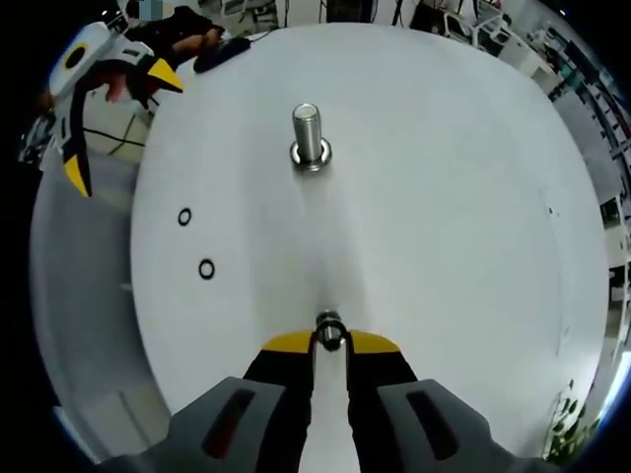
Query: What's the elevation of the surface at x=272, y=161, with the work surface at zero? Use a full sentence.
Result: Measured up from the work surface, the surface at x=272, y=161 is at 0mm.
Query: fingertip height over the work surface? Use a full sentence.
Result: The tool tip's height over the work surface is 32mm.
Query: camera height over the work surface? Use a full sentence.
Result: The camera is 166mm above the work surface.
